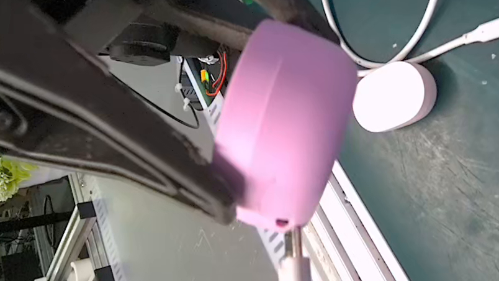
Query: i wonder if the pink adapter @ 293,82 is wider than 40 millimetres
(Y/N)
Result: N.
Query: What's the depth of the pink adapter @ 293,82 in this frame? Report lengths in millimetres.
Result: Approx. 84 millimetres.
